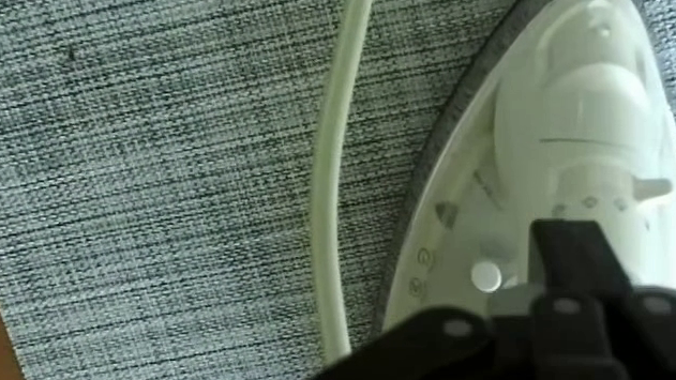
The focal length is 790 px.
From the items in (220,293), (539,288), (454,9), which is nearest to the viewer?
(539,288)

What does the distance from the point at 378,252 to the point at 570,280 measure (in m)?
0.18

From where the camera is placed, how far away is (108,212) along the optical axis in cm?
32.6

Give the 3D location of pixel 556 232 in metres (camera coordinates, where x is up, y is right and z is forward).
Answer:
(-0.009, 0.045, 0.156)

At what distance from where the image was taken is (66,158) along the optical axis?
12.63 inches

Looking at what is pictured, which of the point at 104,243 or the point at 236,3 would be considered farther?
the point at 104,243

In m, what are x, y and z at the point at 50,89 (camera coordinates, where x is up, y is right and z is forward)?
(0.039, -0.108, 0.313)

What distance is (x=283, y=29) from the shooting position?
293mm

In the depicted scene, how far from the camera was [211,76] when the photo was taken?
302mm

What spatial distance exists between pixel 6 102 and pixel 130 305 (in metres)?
0.09

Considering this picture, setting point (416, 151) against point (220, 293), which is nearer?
point (416, 151)

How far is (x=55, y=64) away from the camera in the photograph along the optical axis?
0.31 m

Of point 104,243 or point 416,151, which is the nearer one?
point 416,151

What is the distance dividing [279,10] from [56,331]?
0.17 m

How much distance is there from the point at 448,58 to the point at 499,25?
0.02 meters

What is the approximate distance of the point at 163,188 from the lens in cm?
31.9

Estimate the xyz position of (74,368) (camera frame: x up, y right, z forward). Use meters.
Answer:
(-0.076, -0.110, 0.350)

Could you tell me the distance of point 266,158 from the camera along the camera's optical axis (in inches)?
12.17

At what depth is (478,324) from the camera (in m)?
0.12

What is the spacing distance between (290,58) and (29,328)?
16.2 centimetres

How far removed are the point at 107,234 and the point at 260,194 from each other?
0.07m

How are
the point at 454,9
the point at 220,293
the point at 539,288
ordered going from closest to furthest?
the point at 539,288 → the point at 454,9 → the point at 220,293

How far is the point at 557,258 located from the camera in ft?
0.48
